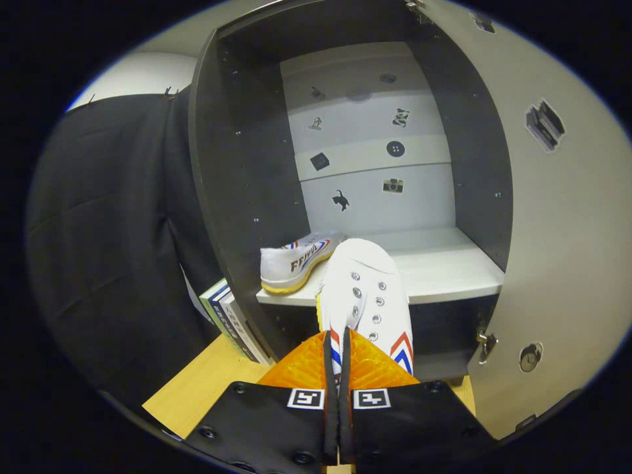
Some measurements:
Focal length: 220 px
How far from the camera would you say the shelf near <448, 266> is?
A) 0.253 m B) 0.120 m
A
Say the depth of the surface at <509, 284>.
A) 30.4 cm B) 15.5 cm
B
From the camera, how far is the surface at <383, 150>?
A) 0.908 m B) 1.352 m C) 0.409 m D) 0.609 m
C
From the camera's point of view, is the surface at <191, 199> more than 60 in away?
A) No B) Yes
A
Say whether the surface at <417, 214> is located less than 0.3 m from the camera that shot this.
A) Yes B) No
B
